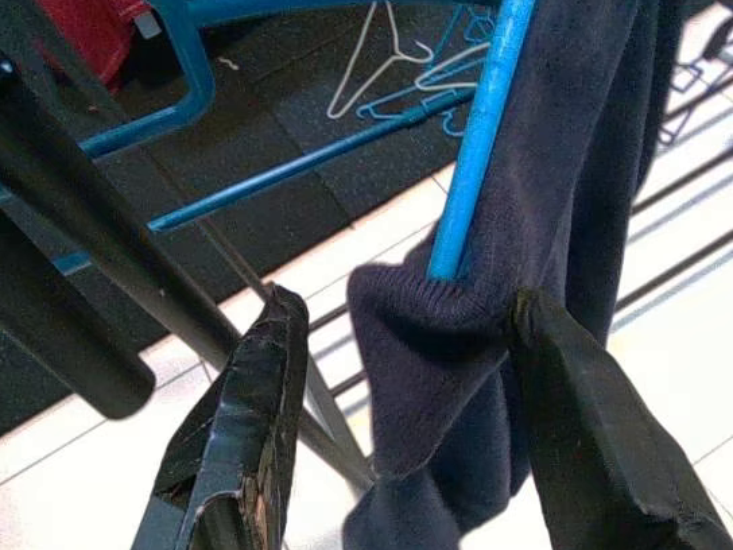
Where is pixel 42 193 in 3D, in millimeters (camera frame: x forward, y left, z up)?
(96, 59, 15)

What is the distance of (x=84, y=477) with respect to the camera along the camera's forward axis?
2.836 feet

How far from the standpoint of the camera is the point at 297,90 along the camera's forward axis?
3.600ft

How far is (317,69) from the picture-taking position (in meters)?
1.11

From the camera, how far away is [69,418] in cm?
90.7

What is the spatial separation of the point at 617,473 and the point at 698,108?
1.12 metres

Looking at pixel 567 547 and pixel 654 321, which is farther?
pixel 654 321

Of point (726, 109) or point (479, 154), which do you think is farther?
point (726, 109)

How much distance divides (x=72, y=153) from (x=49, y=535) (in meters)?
0.96

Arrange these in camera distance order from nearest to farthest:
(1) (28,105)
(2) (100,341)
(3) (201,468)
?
(3) (201,468), (1) (28,105), (2) (100,341)

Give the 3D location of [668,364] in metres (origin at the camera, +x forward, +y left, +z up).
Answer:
(0.836, -0.454, -0.135)

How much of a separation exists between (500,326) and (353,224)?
0.89m

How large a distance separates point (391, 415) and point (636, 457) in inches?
2.03

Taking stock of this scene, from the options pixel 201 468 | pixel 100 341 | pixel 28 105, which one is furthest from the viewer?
pixel 100 341

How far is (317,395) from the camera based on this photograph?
2.546 feet

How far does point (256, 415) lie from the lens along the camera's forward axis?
0.233ft

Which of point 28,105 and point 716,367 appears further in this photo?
point 716,367

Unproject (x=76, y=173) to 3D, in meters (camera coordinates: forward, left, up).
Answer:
(0.099, 0.054, 0.019)

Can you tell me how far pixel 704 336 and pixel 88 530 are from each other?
3.243 feet

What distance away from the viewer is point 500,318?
0.306 ft

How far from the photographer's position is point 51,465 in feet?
2.88

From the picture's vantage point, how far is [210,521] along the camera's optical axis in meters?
0.06

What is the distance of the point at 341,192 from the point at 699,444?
0.68 m
